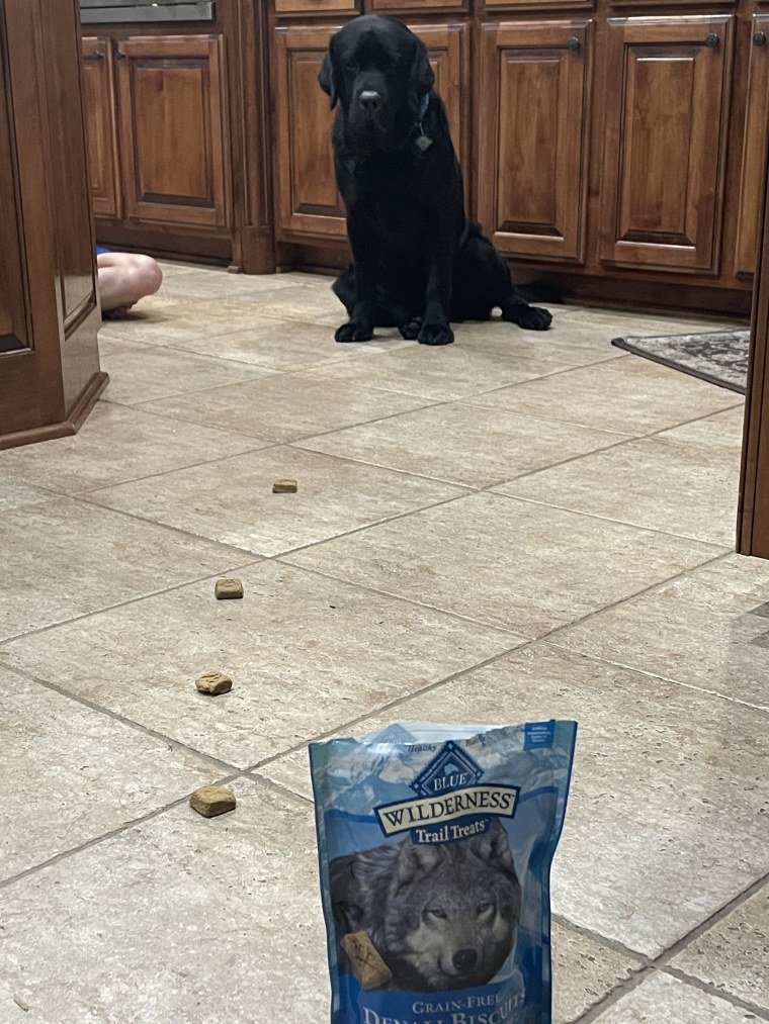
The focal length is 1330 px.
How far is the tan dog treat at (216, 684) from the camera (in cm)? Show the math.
Edges: (195, 687), (232, 682)
Actual size ≈ 4.2 cm
Apparent size = √((232 − 195)² + (687 − 682)²) = 37 px
Distance = focal length × actual size ÷ apparent size = 1330 × 4.2 ÷ 37 = 151.0 cm
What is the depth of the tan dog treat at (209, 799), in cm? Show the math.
Edges: (188, 802), (236, 802)
Actual size ≈ 4.4 cm
Apparent size = 236 − 188 = 48 px
Distance = focal length × actual size ÷ apparent size = 1330 × 4.4 ÷ 48 = 121.9 cm
